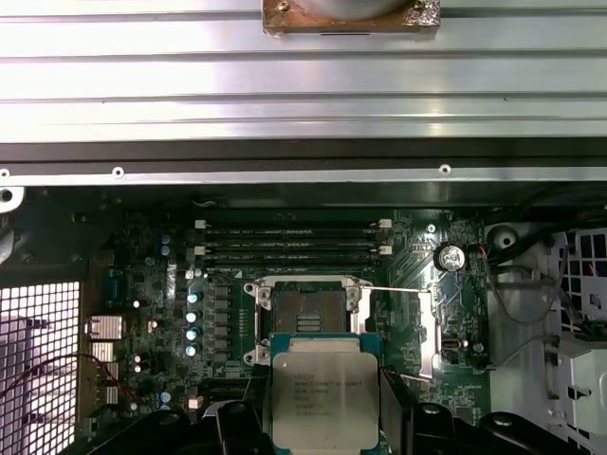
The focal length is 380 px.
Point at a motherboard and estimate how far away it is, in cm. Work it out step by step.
Position in the image: (203, 283)
Edges: (103, 311), (487, 316)
Apparent size = sqrt((487 - 103)^2 + (316 - 311)^2) = 384 px
Real size ≈ 30.0 cm
Distance = focal length * real size / apparent size = 380 * 30.0 / 384 = 29.7 cm
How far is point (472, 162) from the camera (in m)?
0.156
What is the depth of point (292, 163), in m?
0.157
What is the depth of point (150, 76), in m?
0.337
